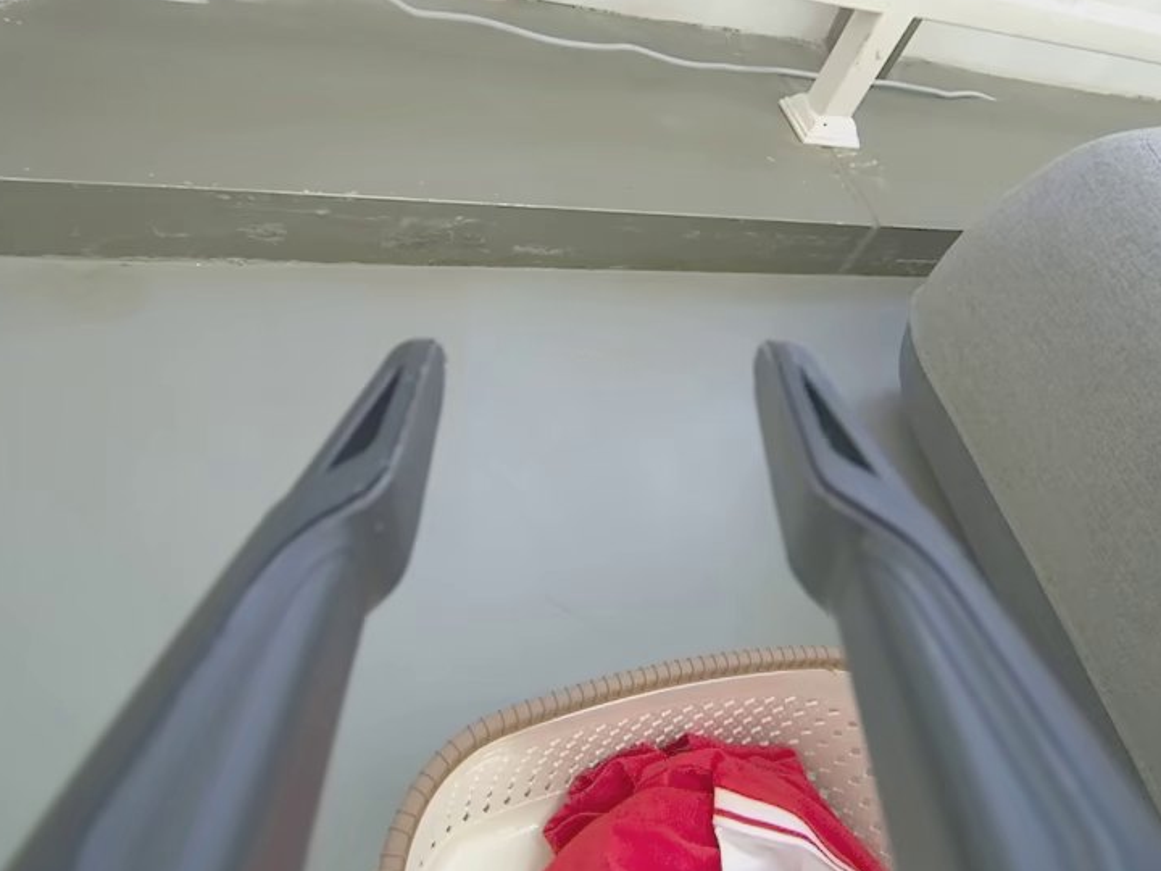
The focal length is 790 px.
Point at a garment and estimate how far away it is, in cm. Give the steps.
Position in the image: (695, 834)
Edge pixels: (544, 831), (848, 831)
Span in the image = 848 - 544 = 304 px
Physical span ≈ 15.6 cm
Distance from the camera = focal length × physical span / span in the image = 790 × 15.6 / 304 = 40.5 cm
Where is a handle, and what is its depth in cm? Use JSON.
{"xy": [1032, 850], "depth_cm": 5.1}
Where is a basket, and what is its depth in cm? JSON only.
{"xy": [745, 697], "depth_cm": 39.6}
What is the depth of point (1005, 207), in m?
0.53
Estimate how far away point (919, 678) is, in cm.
6.4
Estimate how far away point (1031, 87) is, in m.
1.03
